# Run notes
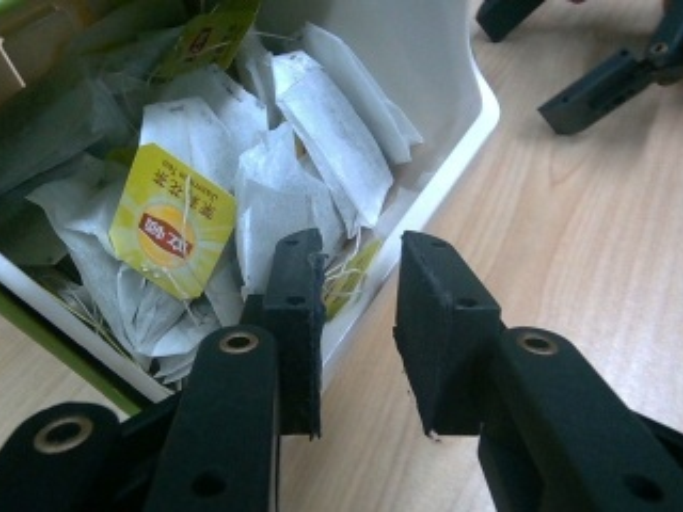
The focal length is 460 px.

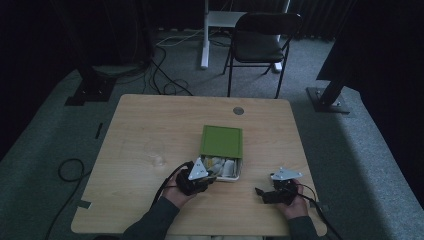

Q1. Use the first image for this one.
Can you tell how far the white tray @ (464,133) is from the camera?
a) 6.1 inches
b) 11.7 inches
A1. a)

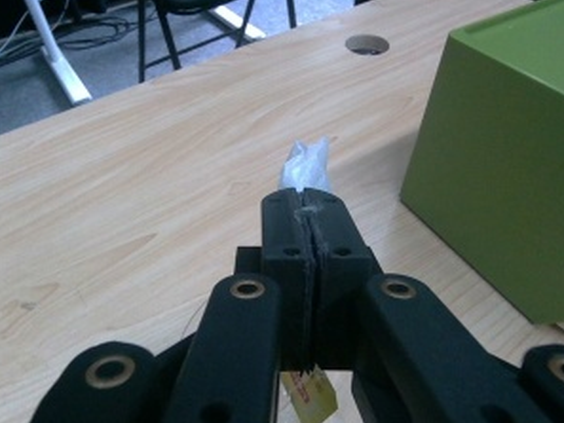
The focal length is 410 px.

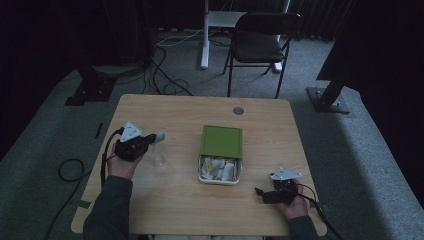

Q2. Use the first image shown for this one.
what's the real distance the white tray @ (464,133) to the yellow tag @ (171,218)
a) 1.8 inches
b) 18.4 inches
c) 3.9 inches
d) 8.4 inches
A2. c)

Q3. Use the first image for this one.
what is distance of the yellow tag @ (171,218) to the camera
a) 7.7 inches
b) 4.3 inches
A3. b)

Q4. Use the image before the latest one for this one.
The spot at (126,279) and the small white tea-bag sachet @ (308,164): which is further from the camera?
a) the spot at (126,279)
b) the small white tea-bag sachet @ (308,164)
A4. a)

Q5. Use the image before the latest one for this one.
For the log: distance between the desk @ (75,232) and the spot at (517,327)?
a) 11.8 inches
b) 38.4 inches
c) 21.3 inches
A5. a)

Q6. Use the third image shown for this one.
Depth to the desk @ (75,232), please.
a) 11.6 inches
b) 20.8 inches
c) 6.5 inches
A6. a)

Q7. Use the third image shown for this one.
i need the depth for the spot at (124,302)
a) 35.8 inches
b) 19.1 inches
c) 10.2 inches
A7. c)

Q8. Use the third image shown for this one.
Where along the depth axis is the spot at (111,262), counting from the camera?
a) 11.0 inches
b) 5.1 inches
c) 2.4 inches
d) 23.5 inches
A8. a)

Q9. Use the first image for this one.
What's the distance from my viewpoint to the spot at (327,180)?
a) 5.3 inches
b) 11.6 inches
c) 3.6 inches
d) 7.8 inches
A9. a)

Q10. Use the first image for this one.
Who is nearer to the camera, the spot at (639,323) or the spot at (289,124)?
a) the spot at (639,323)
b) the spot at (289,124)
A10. b)

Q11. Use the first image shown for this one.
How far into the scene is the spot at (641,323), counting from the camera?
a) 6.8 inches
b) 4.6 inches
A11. a)

